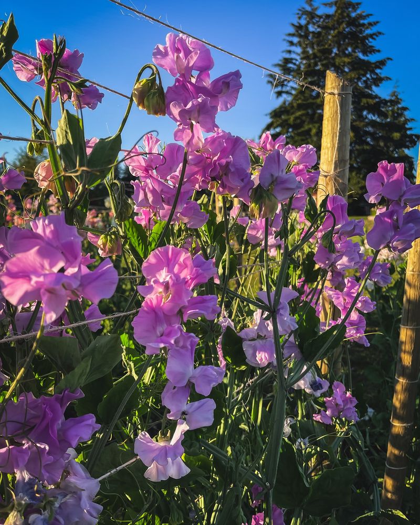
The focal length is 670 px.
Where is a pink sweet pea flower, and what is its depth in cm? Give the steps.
Pixel: (62, 71)
Edges: (15, 53), (101, 98)
Apparent size = sqrt((101 - 15)^2 + (98 - 53)^2) = 97 px
Actual size ≈ 7.7 cm
Distance = focal length * actual size / apparent size = 670 * 7.7 / 97 = 53.2 cm
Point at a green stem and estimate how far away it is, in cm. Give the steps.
Pixel: (337, 329)
Edges: (290, 387), (378, 250)
Apparent size = sqrt((378 - 290)^2 + (387 - 250)^2) = 163 px
Actual size ≈ 13.8 cm
Distance = focal length * actual size / apparent size = 670 * 13.8 / 163 = 56.7 cm
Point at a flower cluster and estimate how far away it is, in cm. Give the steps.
Pixel: (179, 348)
Edges: (175, 477), (176, 249)
Apparent size = sqrt((176 - 175)^2 + (477 - 249)^2) = 228 px
Actual size ≈ 14.9 cm
Distance = focal length * actual size / apparent size = 670 * 14.9 / 228 = 43.8 cm
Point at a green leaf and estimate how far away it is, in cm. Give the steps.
Pixel: (289, 482)
Edges: (287, 441), (290, 508)
Apparent size = sqrt((290 - 287)^2 + (508 - 441)^2) = 67 px
Actual size ≈ 6.1 cm
Distance = focal length * actual size / apparent size = 670 * 6.1 / 67 = 61.0 cm
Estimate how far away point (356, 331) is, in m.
0.880
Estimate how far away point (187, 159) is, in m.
0.497
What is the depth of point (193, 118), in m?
0.471
